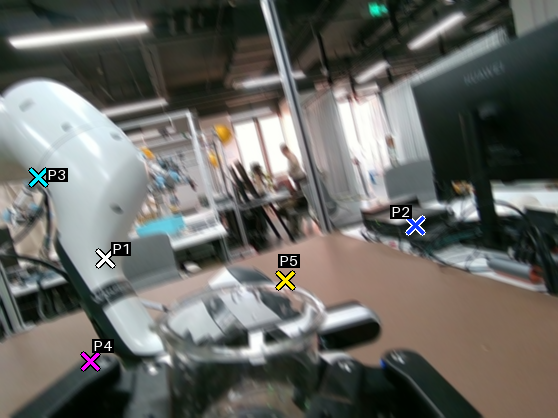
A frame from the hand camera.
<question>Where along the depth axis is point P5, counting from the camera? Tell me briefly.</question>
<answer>Point P5 sits about 0.928 m away.</answer>
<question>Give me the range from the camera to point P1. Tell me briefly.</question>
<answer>Approximately 0.362 m.</answer>
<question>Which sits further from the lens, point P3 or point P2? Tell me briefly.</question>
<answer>It would be point P2.</answer>
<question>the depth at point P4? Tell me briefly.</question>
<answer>It's roughly 0.101 m from the lens.</answer>
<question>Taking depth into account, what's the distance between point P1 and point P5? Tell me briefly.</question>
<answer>0.617 m or so.</answer>
